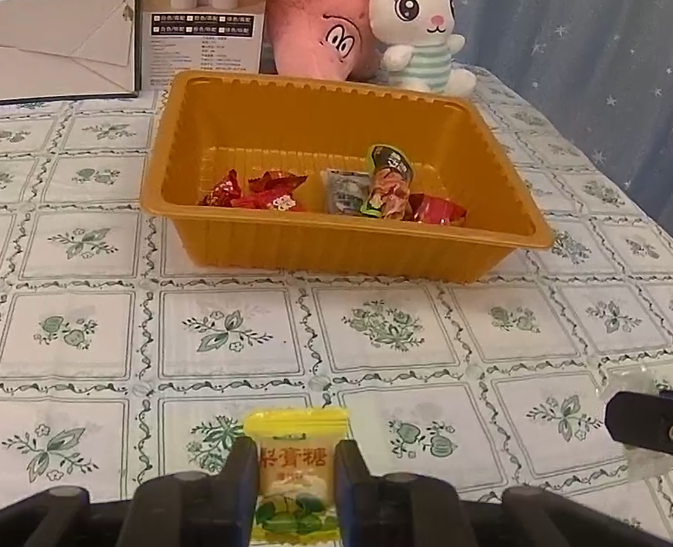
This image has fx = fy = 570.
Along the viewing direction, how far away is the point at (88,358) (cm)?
30.6 cm.

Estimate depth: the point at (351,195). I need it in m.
0.432 m.

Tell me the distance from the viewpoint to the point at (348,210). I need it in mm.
419 mm.

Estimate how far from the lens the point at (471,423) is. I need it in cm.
31.8 cm.

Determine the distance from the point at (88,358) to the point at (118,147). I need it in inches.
9.8 in.

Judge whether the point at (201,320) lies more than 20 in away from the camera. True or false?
False.

